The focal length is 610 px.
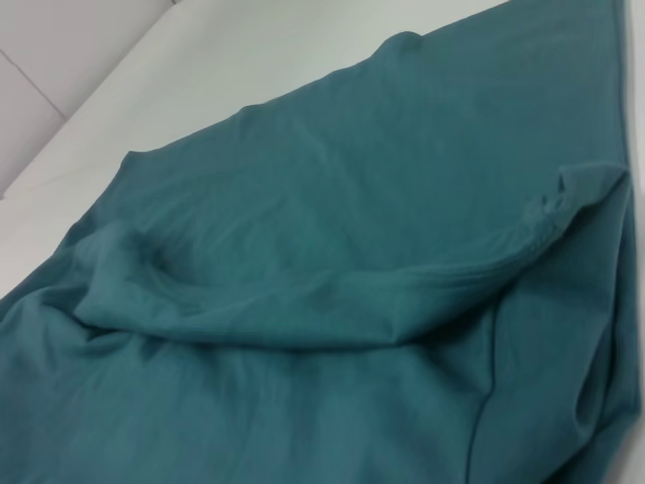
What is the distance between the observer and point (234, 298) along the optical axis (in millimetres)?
387

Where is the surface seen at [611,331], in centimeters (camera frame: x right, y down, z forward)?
(11.5, 3.5, 24.9)

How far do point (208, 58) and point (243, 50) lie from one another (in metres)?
0.095

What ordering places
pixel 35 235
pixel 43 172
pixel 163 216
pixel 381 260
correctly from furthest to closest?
pixel 43 172 > pixel 35 235 > pixel 163 216 > pixel 381 260

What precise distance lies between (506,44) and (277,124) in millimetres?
212

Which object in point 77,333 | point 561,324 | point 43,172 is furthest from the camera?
point 43,172

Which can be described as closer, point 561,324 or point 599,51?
point 561,324

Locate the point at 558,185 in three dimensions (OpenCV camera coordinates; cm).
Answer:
(11.5, -3.0, 30.6)

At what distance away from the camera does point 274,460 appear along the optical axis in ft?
0.912

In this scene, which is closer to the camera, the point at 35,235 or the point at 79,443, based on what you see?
the point at 79,443

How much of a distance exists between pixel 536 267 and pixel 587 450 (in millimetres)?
87

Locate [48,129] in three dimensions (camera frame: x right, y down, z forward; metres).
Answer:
(-0.500, -0.206, 1.106)

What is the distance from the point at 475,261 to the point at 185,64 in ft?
2.480

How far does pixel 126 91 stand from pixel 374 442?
0.914m

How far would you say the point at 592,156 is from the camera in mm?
314

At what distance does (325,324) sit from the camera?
31.5 cm

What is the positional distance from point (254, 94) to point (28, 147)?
0.607m

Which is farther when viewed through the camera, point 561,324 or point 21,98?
point 21,98

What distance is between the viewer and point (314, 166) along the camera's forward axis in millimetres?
461

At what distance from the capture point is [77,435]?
379 millimetres

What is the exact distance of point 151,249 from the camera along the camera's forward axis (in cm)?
48.8

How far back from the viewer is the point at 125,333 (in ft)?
1.411

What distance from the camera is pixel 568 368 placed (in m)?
0.240
